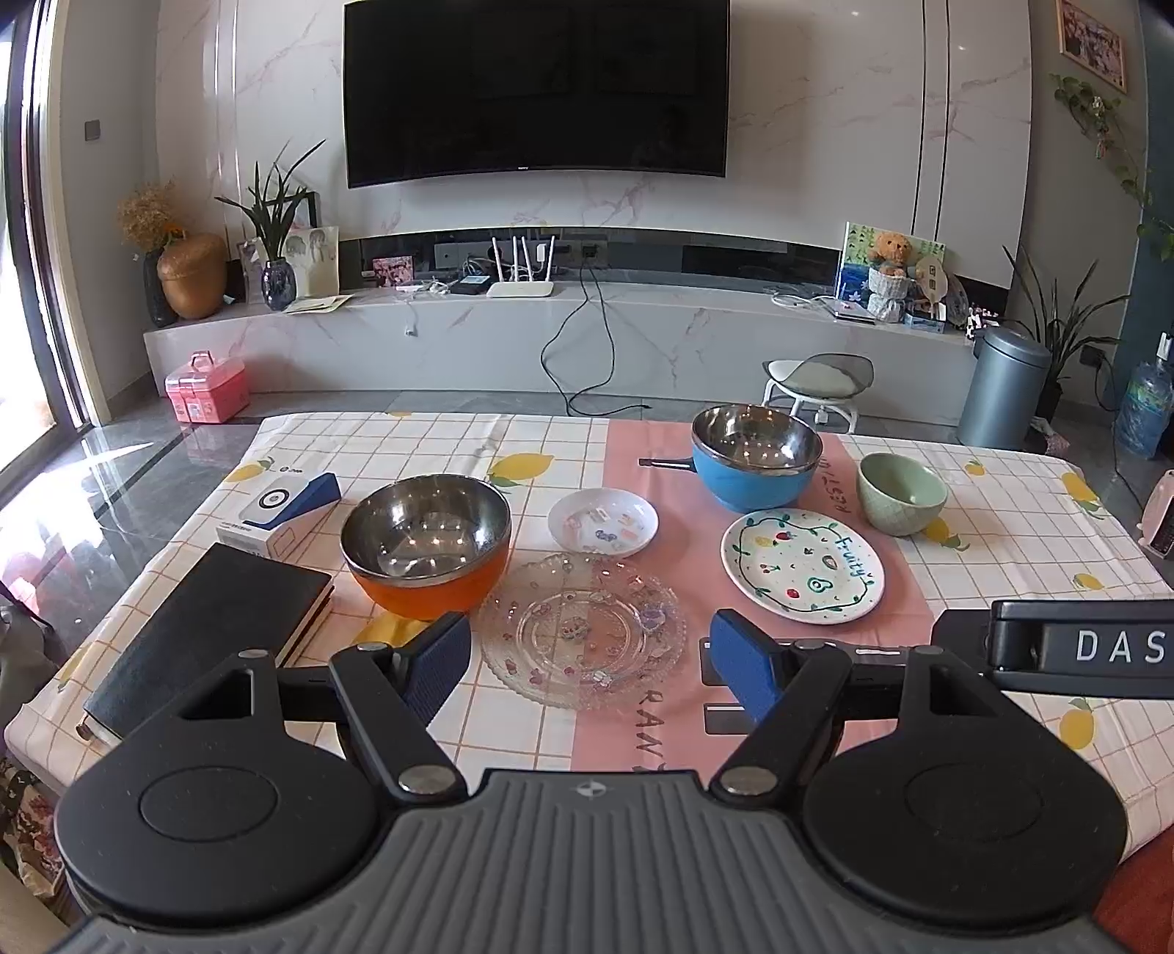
how wide the small white plate is? No need to be exact.
Answer:
97 millimeters.
I'd like to know which is nearer the camera: the black notebook or the white-blue box.
Answer:
The black notebook.
Which object lies further away from the lens, the orange steel-lined bowl or the small white plate?
Answer:
The small white plate.
